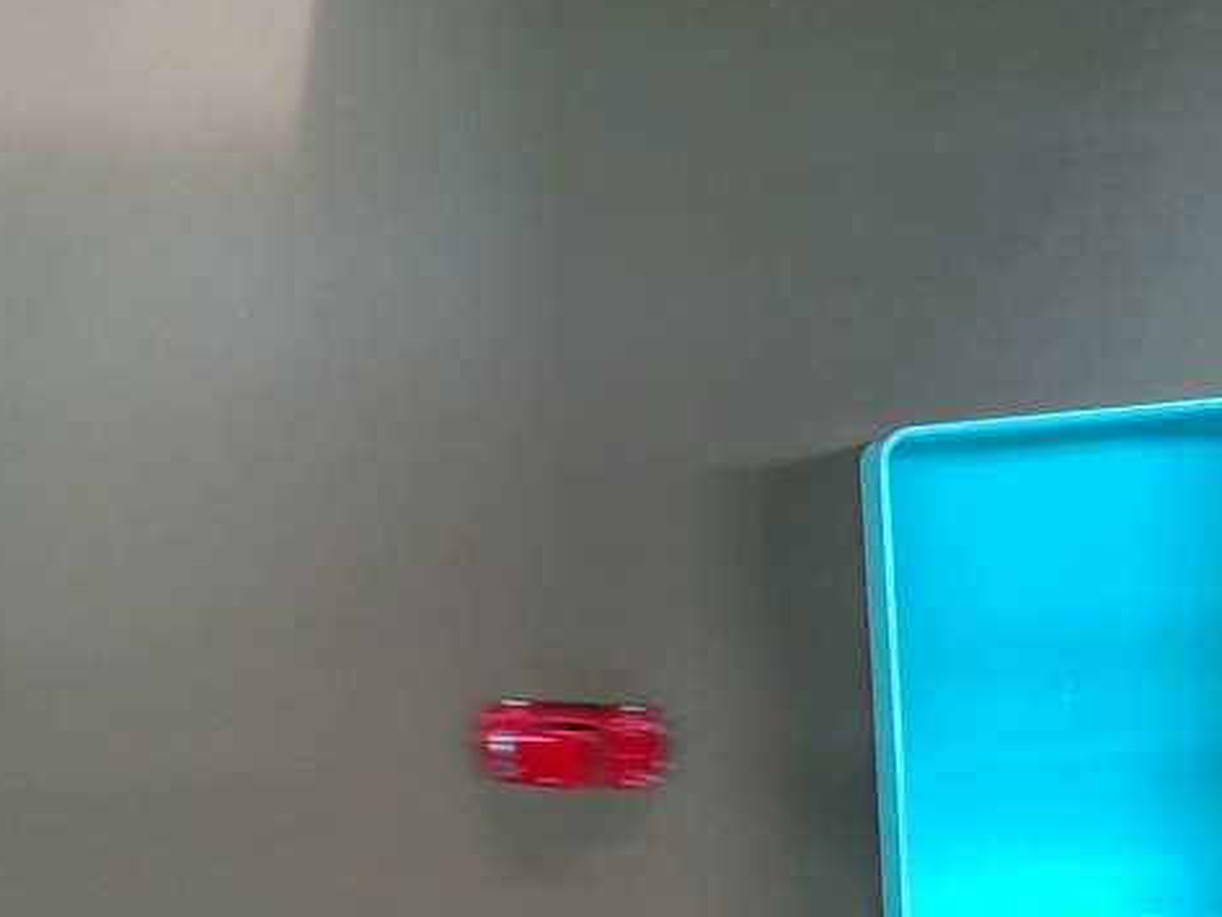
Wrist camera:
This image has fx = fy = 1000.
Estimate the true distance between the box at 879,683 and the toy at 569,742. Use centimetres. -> Around 17.3 cm, point to point.
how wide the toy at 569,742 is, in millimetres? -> 48 mm, roughly.
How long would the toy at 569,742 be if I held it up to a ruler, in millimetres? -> I'd guess 115 mm.
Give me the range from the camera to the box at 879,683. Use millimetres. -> I'd estimate 549 mm.
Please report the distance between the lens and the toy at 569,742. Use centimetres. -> Approximately 55.3 cm.
